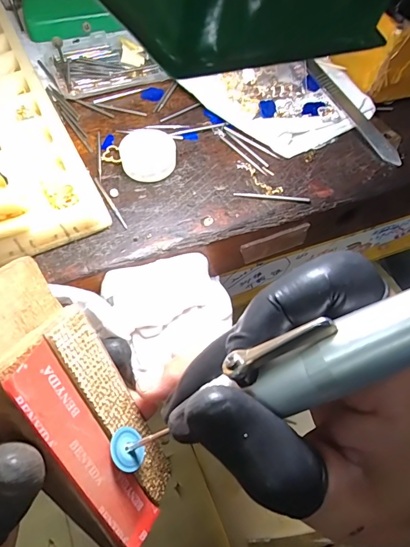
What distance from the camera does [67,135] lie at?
23.4 cm

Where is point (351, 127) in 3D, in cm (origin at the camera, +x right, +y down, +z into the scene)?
(9.6, -9.6, 24.4)

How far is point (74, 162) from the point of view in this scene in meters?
0.221

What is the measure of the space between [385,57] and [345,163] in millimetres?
66

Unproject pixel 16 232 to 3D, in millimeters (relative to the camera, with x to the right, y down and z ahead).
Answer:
(-90, -20, 177)

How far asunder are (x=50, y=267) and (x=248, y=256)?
11.3 cm

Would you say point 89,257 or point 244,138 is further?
point 244,138

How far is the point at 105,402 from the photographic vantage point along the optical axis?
0.156 meters

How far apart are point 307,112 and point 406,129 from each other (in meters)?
0.067

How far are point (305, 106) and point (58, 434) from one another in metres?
0.241

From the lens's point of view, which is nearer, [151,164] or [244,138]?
[151,164]

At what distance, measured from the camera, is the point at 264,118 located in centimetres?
24.6

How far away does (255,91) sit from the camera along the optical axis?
0.841 ft

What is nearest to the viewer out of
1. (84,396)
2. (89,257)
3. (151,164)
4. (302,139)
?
(84,396)

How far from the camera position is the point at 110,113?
24.9 cm

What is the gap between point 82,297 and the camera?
0.175 m

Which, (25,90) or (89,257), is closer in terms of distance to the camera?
(89,257)

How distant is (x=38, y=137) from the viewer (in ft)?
0.733

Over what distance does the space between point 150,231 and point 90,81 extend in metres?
0.133

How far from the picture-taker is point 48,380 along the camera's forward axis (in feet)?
0.440

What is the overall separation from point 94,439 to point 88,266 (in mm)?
83

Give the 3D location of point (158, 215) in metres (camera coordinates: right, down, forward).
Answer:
(-0.026, -0.032, 0.208)

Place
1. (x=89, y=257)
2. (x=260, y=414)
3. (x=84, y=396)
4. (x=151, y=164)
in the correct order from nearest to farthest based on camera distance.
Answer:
(x=260, y=414) → (x=84, y=396) → (x=89, y=257) → (x=151, y=164)
